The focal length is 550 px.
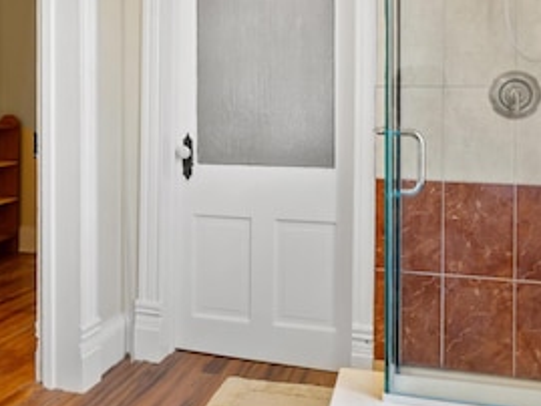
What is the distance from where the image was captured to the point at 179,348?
2.62 metres

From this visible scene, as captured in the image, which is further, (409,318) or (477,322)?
(477,322)

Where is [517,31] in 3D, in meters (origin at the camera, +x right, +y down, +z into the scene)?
(0.88, -0.61, 1.86)

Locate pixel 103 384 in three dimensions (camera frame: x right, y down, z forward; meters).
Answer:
(-0.67, 0.71, 2.29)

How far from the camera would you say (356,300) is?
7.43 ft

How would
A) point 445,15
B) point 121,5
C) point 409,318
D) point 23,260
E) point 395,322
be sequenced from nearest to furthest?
point 395,322, point 409,318, point 445,15, point 121,5, point 23,260

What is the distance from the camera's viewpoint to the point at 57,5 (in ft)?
6.78

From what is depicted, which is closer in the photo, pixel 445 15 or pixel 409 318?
pixel 409 318

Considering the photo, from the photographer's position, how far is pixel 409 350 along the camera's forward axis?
4.45ft

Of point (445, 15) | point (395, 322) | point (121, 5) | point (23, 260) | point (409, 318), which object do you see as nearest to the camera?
point (395, 322)

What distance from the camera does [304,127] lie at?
2329 millimetres

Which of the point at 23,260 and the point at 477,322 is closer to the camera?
the point at 477,322

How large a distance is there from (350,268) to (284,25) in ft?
3.54

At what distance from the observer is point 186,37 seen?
7.93 feet

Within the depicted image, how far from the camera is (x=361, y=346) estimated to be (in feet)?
7.49

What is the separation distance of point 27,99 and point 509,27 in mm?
3578

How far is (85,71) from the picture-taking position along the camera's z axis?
210cm

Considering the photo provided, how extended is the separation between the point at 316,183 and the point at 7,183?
9.37ft

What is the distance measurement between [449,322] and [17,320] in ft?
7.08

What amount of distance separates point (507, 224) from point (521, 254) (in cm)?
11

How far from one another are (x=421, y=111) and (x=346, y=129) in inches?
15.2

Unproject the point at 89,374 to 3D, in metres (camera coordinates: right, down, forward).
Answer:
(-0.71, 0.66, 2.25)

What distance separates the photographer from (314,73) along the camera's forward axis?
2287 millimetres
